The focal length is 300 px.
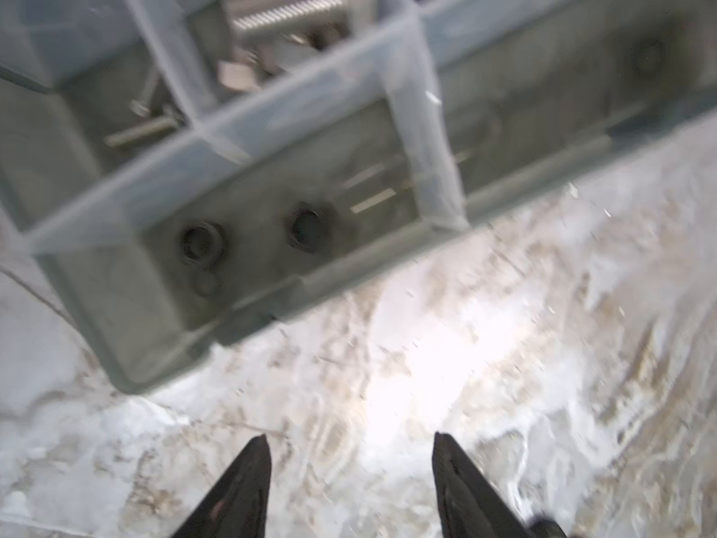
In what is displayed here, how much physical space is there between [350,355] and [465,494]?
0.344 ft

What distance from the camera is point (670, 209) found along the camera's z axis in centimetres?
16.3

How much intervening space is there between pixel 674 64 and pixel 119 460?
0.35m

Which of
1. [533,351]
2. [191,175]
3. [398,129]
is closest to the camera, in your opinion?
[191,175]

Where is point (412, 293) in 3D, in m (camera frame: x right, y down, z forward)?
(0.029, 0.013, 0.164)

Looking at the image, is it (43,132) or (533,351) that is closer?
(43,132)

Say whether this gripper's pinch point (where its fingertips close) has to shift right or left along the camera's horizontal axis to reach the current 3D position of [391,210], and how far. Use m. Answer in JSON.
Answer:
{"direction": "right", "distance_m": 0.019}

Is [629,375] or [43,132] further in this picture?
[629,375]

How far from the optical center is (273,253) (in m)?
0.16

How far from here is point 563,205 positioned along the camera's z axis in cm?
16.1

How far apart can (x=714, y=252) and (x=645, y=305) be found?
43 millimetres

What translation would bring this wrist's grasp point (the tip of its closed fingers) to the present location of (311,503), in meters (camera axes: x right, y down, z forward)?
(-0.027, 0.080, 0.089)

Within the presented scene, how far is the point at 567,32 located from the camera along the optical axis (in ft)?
0.49

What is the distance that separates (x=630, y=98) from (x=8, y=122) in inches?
10.59

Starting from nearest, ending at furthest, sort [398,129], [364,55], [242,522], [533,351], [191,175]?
[242,522] < [364,55] < [191,175] < [398,129] < [533,351]

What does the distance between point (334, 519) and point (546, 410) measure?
0.14 metres

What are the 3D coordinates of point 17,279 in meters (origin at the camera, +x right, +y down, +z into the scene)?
(-0.178, 0.005, 0.155)

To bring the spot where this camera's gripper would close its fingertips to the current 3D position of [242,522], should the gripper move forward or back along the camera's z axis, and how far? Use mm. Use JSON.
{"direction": "back", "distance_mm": 22}

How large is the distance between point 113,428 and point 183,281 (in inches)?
3.74

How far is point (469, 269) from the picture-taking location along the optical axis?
6.44 inches

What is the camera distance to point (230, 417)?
0.560 feet

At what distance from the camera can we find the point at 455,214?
0.10m

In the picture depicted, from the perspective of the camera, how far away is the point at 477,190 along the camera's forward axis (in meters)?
0.16

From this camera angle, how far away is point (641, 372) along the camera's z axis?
177 millimetres

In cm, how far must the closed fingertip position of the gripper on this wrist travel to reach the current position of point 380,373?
8.0

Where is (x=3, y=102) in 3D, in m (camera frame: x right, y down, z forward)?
(-0.137, -0.060, 0.118)

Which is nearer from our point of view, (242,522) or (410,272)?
(242,522)
